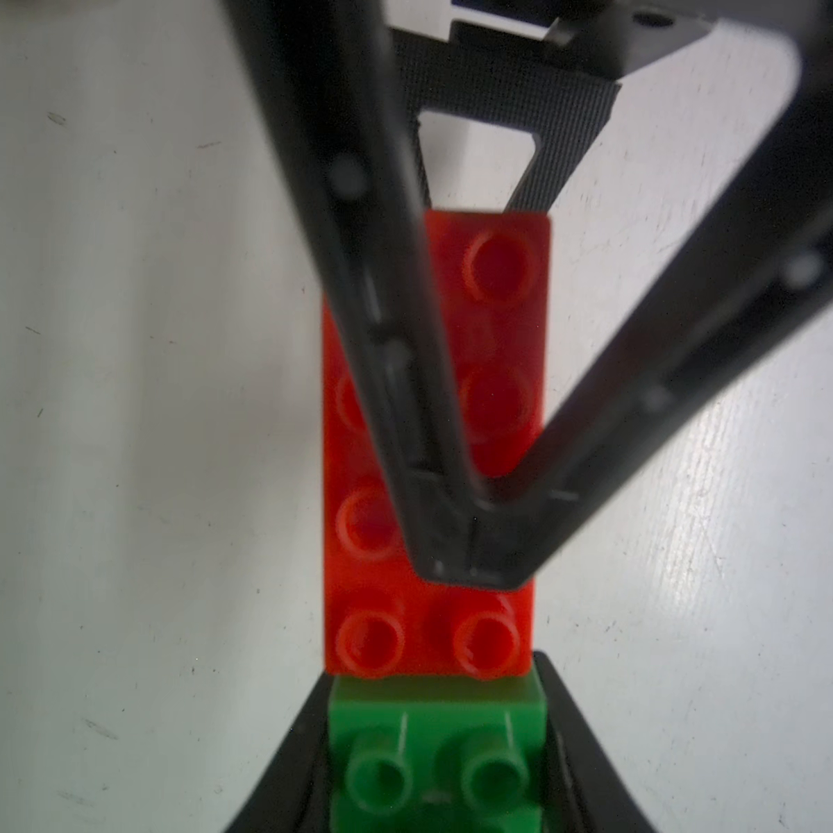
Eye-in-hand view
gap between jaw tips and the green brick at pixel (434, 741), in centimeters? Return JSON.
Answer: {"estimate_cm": 2.7}
